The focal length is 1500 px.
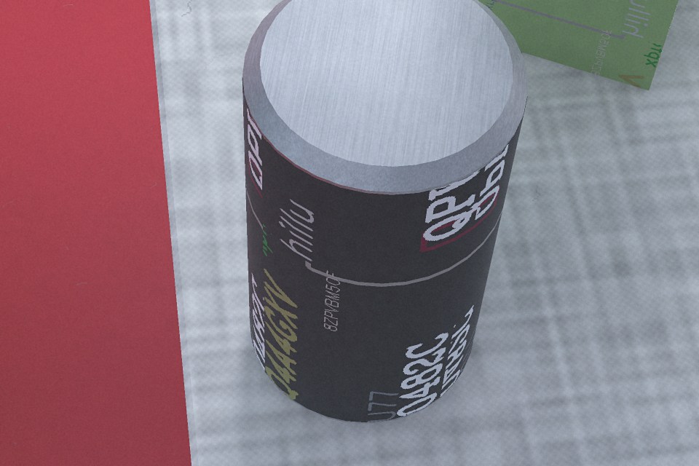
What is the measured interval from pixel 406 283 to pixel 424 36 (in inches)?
2.34

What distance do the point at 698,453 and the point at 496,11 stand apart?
0.160 metres

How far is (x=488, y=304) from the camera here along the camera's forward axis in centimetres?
45.1

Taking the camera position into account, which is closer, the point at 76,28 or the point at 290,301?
the point at 290,301

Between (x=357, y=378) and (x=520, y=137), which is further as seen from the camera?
(x=520, y=137)

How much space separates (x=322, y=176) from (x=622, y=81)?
0.655ft

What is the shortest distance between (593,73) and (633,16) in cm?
3.2

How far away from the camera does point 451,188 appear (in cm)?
33.3

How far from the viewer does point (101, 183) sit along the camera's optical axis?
1.335 m

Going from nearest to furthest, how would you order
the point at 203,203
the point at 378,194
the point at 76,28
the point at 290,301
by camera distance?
the point at 378,194, the point at 290,301, the point at 203,203, the point at 76,28

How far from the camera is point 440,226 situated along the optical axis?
344 mm

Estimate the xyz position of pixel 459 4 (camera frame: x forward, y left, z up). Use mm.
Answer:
(354, -26, 54)

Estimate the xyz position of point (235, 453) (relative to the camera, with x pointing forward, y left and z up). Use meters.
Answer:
(0.421, 0.032, -0.062)

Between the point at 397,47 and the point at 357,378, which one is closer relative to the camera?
the point at 397,47

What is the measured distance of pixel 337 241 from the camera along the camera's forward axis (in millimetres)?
347

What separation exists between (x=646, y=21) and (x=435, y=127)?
165mm

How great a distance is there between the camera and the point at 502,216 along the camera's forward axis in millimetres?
469

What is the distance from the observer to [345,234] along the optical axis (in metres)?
0.344

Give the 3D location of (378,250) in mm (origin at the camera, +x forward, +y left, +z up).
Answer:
(348, -7, -4)

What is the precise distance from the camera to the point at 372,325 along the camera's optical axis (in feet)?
1.236

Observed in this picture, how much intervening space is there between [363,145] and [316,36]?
0.033 m

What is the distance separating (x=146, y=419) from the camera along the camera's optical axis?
1209 millimetres

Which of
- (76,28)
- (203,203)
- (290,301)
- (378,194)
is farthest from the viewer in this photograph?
(76,28)
